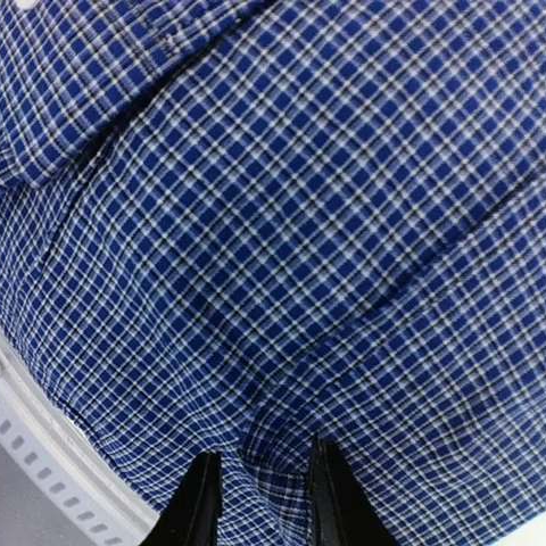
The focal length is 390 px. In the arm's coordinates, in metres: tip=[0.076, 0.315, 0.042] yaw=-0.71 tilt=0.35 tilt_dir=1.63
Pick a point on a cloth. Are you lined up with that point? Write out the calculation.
Cloth: at (251, 228)
Where the gripper would land: (272, 423)
Error right in the picture: about -0.007 m
Error up in the picture: about 0.060 m
Picture right, in the arm's axes = (cos(yaw), sin(yaw)) = (cos(-0.71), sin(-0.71)) = (0.758, -0.652)
Picture up, in the arm's axes = (-sin(yaw), cos(yaw)) = (0.652, 0.758)
Move = error right * picture right + error up * picture up = -0.007 * (0.758, -0.652) + 0.060 * (0.652, 0.758) = (0.034, 0.050) m
Target = tip + move = (0.076, 0.315) + (0.034, 0.050) = (0.110, 0.365) m
Distance to move = sqrt(0.034^2 + 0.050^2) = 0.060 m
Lined up (within 0.02 m)? 0.060 >= 0.02, so no
